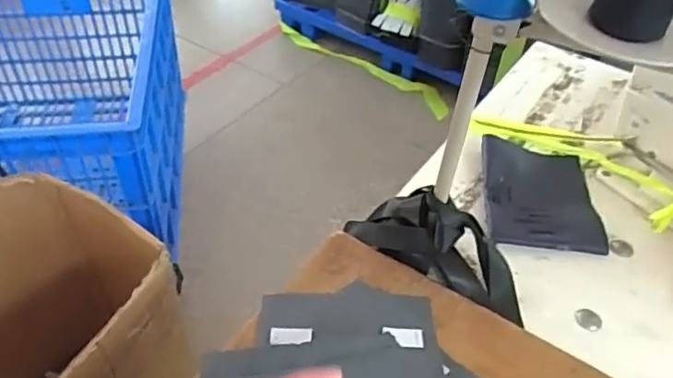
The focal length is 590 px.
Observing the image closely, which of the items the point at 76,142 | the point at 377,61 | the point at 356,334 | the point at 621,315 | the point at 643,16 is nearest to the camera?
the point at 643,16

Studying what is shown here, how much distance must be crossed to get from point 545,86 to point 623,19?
0.513 m

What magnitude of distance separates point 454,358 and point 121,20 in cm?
210.4

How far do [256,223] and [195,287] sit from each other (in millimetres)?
424

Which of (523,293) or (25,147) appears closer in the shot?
(523,293)

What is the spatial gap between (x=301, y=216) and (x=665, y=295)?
4.871 feet

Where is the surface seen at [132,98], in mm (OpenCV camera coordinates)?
(-809, -360, 2329)

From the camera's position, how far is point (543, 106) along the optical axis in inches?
33.80

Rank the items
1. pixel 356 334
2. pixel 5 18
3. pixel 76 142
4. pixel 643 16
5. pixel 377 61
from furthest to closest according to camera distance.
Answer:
pixel 377 61
pixel 5 18
pixel 76 142
pixel 356 334
pixel 643 16

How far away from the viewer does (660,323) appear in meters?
0.586

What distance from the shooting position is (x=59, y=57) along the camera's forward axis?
90.64 inches

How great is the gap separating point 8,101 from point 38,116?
0.400 ft

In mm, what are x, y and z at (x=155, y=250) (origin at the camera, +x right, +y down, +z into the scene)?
(-278, 94, 900)

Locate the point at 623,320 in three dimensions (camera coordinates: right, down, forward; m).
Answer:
(0.286, 0.131, 0.585)

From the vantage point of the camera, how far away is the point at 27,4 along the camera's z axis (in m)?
2.172

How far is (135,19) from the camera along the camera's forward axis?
7.313ft

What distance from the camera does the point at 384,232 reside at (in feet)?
2.056

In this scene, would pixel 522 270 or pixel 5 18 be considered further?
pixel 5 18

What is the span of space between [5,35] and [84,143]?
146.2 centimetres

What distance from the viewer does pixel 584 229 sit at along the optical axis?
0.660 m

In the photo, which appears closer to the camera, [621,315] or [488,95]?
[621,315]

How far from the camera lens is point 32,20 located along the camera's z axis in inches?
87.14

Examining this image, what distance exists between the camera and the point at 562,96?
0.870 meters
